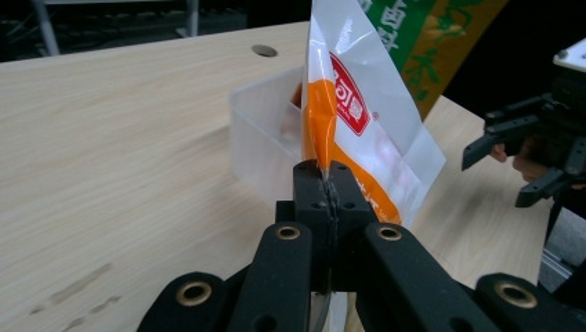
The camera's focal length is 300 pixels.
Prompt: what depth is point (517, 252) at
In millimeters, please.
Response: It's about 354 millimeters away.

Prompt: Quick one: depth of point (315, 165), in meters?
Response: Depth: 0.111 meters.

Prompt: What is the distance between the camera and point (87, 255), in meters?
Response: Close to 0.232 meters.

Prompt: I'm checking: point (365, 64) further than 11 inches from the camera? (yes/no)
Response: No

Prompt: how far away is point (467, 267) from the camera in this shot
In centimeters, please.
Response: Around 31.8 centimeters.

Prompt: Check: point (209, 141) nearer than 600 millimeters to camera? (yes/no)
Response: Yes

